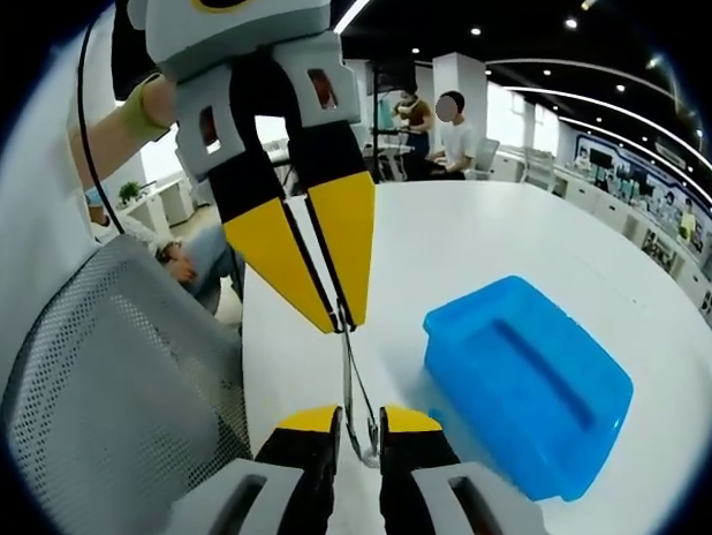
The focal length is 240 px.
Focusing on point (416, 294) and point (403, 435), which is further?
point (416, 294)

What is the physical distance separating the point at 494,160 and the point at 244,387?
3.412m

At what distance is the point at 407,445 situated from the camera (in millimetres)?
63

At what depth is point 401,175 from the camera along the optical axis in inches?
86.41

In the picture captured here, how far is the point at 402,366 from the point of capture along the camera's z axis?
0.189m

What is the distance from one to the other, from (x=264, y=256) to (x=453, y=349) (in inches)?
4.95

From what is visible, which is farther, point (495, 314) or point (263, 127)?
point (263, 127)

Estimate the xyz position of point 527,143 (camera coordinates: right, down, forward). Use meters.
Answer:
(4.034, -3.077, 4.197)

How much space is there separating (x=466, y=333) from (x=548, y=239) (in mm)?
382

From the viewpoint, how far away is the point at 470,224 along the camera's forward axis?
43.7cm

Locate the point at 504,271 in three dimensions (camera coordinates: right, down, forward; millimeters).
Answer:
(208, 2, 299)

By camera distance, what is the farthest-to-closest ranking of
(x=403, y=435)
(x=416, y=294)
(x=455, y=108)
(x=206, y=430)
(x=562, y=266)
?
(x=455, y=108) → (x=562, y=266) → (x=416, y=294) → (x=206, y=430) → (x=403, y=435)

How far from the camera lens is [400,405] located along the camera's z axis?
15.9cm

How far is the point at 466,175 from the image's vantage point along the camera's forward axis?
183.6 centimetres

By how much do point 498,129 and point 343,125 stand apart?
225.99 inches

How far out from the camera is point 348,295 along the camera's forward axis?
0.074 metres

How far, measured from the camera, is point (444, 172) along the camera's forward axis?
1874mm
